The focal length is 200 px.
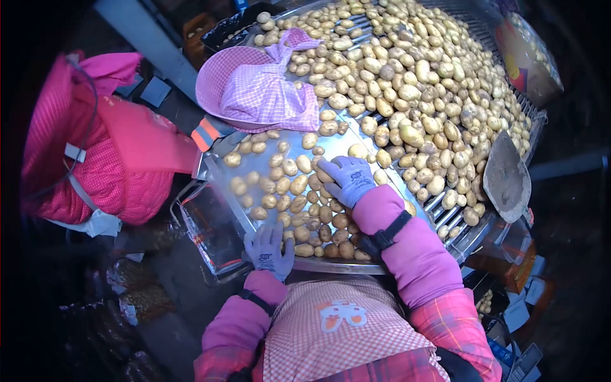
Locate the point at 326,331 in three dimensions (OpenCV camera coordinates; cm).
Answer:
(1.0, 16.3, 20.5)

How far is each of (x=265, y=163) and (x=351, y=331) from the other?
0.456 meters

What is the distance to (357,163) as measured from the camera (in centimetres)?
40.5

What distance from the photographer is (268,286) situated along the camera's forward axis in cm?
36.5

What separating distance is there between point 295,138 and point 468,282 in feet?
3.383

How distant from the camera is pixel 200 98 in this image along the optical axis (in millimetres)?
348

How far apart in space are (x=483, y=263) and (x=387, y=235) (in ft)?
4.053

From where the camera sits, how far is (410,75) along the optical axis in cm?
38.6

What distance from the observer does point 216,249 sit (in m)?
0.586

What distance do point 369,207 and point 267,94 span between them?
375mm

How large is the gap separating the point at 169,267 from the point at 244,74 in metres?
1.643

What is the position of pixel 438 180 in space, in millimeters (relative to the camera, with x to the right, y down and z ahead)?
(307, -53, 432)

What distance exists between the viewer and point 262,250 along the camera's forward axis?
1.380 ft

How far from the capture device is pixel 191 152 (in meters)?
0.542

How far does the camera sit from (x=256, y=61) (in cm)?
44.6

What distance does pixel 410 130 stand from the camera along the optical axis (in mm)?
399

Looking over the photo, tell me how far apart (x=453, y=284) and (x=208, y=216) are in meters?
0.873

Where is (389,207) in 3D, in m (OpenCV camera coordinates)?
(0.122, 0.010, 0.324)
